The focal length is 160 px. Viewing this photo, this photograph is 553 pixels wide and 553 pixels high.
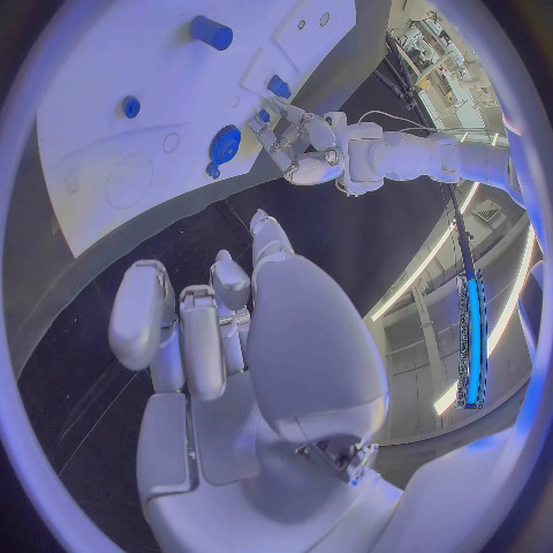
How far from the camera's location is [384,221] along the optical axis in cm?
81.0

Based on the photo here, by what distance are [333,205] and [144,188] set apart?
884 millimetres

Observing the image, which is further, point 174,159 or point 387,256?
point 387,256

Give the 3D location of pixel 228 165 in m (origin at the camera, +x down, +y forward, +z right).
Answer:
(-0.189, 0.294, -0.089)

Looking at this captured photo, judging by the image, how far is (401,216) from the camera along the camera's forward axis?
767mm

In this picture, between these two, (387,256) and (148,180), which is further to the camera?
(387,256)

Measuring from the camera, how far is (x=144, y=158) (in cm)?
12.6

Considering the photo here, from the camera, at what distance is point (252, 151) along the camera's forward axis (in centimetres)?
32.4

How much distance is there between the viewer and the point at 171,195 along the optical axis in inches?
8.40

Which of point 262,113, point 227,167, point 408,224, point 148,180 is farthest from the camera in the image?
point 408,224

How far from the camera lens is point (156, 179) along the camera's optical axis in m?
0.16

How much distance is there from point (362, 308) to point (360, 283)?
19.1 centimetres

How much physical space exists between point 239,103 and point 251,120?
0.06m

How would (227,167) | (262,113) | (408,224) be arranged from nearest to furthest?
(262,113), (227,167), (408,224)

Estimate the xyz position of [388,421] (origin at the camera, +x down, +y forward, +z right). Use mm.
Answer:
(1652, 1480, 1682)

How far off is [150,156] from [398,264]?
1301mm

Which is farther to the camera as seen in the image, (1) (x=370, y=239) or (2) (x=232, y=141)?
(1) (x=370, y=239)

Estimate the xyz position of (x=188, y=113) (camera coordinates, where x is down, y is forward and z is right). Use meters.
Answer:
(-0.152, 0.130, -0.096)

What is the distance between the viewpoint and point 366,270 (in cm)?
95.7

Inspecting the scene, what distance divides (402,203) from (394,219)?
0.10 meters

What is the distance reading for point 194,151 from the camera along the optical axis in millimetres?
187

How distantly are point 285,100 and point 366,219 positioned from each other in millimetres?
807

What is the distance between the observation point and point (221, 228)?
73.0cm
